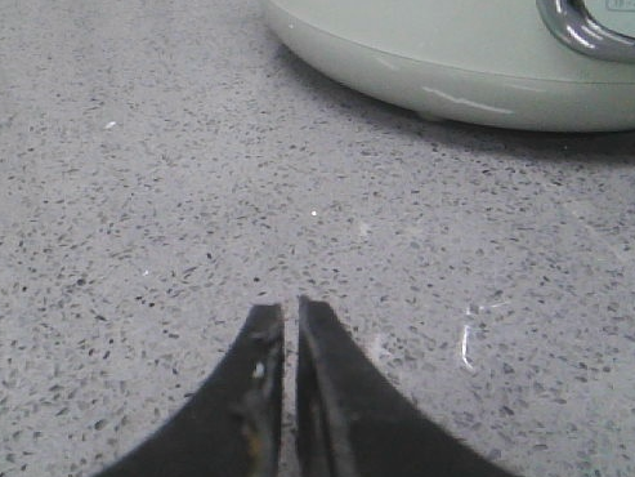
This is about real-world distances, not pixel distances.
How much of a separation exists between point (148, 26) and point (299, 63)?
97 mm

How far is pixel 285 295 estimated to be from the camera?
0.19 metres

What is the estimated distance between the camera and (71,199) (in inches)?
8.69

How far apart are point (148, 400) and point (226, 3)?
0.30 meters

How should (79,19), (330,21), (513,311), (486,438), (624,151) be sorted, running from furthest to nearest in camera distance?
(79,19)
(624,151)
(330,21)
(513,311)
(486,438)

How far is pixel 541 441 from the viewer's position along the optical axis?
0.16 metres

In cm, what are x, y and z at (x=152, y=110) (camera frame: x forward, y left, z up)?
(27.5, 7.3, 5.7)

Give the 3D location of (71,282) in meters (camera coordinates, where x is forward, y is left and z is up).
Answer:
(0.189, 0.074, -0.013)

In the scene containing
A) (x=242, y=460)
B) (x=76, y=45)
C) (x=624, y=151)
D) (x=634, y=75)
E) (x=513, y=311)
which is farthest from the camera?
(x=76, y=45)

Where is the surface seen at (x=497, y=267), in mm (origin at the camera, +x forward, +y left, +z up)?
(208, -58, -9)

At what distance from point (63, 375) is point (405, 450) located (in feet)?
0.40

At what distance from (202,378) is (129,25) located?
10.15 inches

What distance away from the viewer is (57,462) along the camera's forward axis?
145 mm

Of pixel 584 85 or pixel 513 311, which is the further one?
pixel 584 85

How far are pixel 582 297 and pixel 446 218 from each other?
2.00 inches

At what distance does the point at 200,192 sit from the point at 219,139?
0.04 metres

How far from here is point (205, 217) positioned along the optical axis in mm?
218

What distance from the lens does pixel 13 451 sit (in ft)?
0.48

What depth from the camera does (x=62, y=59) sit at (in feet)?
1.02

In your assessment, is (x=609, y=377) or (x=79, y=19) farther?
(x=79, y=19)

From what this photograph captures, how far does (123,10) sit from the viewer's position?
0.37m

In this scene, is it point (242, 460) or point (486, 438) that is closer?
point (242, 460)

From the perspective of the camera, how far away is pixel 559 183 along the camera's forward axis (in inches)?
9.83
